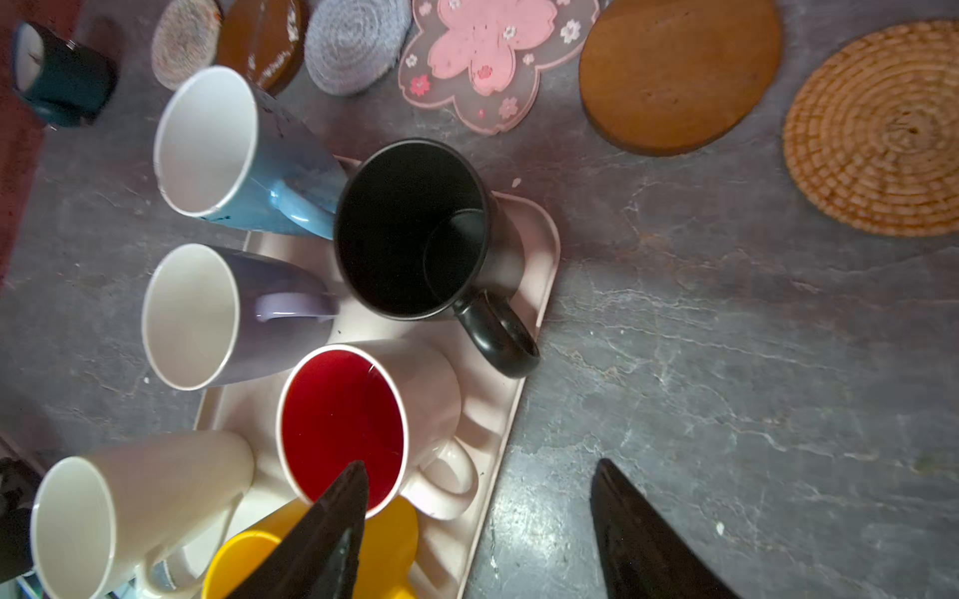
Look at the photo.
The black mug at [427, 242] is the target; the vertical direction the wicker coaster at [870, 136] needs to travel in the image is down.
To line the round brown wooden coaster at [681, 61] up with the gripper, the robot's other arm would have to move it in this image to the left.
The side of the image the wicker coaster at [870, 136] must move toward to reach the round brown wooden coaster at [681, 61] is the left.
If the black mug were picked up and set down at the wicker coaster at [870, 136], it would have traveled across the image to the right.
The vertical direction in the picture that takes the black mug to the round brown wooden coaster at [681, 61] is up.
